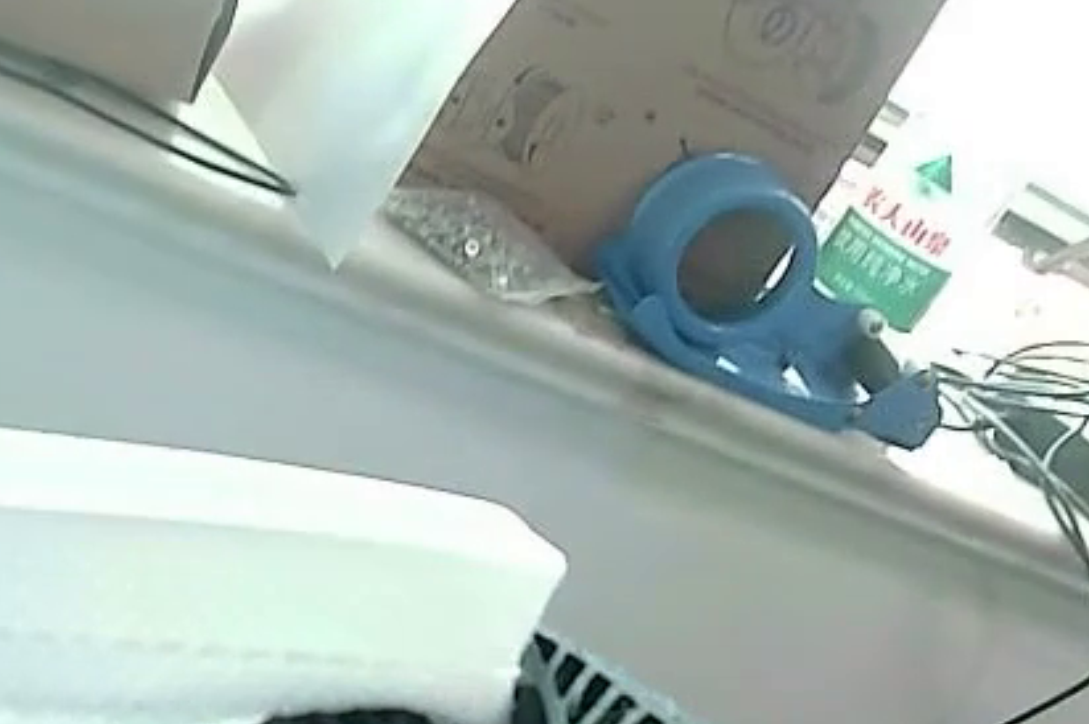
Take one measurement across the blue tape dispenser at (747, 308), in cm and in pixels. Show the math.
Physical size: about 14.7 cm
Edge pixels: (654, 184), (837, 429)
Size in the image = sqrt((837 - 654)^2 + (429 - 184)^2) = 306 px
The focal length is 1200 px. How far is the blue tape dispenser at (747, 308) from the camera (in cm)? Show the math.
Distance = focal length * physical size / size in the image = 1200 * 14.7 / 306 = 57.6 cm
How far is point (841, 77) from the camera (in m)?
0.55
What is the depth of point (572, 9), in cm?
50.8
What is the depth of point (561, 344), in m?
0.51
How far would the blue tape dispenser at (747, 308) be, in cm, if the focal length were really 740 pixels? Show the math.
Distance = focal length * physical size / size in the image = 740 * 14.7 / 306 = 35.5 cm
